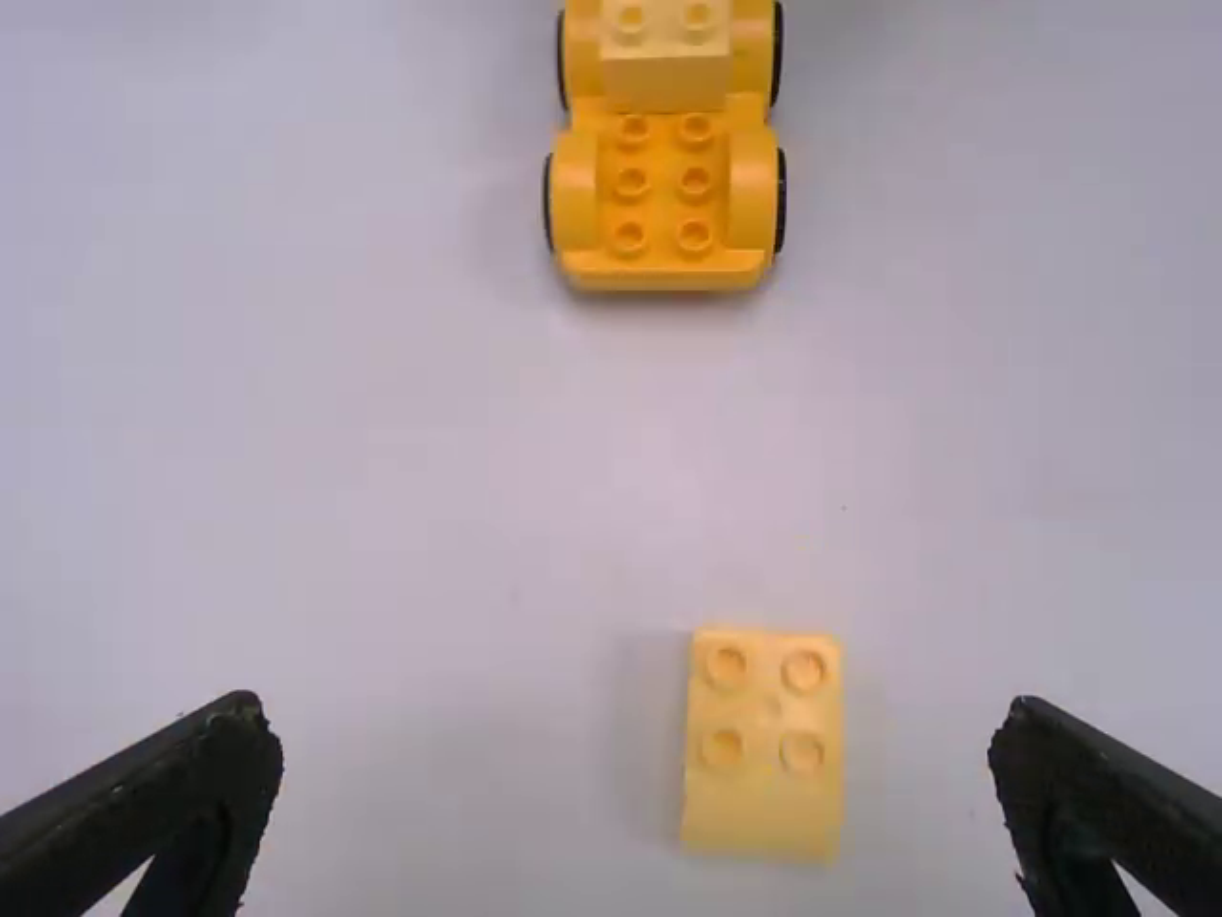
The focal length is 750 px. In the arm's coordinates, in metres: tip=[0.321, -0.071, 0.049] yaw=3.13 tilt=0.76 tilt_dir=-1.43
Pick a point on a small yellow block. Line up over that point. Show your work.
Small yellow block: at (766, 734)
Going straight down, the gripper lands at: (675, 718)
Error right in the picture ~ 0.019 m
Error up in the picture ~ -0.003 m
Picture right, in the arm's axes = (cos(yaw), sin(yaw)) = (cos(3.13), sin(3.13)) = (-1.000, 0.012)
Picture up, in the arm's axes = (-sin(yaw), cos(yaw)) = (-0.012, -1.000)
Move = error right * picture right + error up * picture up = 0.019 * (-1.000, 0.012) + (-0.003) * (-0.012, -1.000) = (-0.019, 0.003) m
Goal = tip + move = (0.321, -0.071) + (-0.019, 0.003) = (0.302, -0.068) m
Distance to move = sqrt((-0.019)**2 + 0.003**2) = 0.019 m
Lined up already (within 0.02 m)? 0.019 < 0.02, so yes
